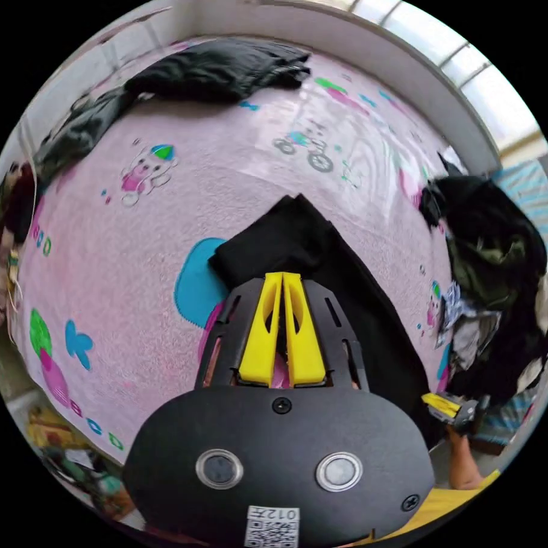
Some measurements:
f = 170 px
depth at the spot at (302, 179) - 29 cm
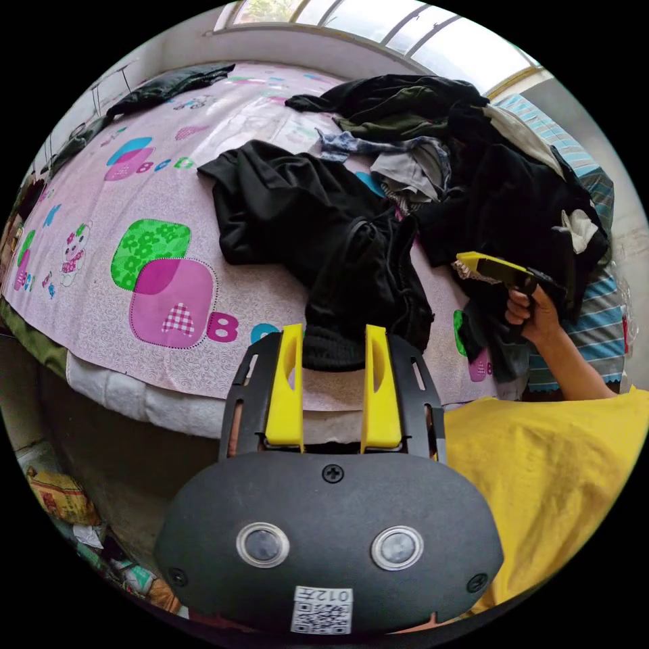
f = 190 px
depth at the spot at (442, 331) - 42 cm
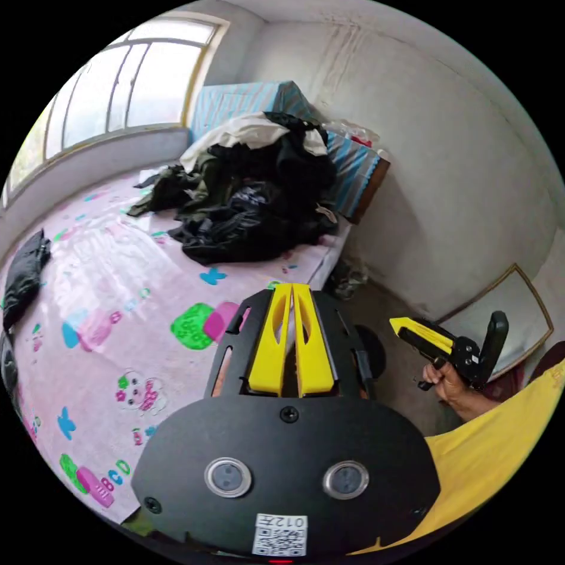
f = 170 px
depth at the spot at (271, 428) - 4 cm
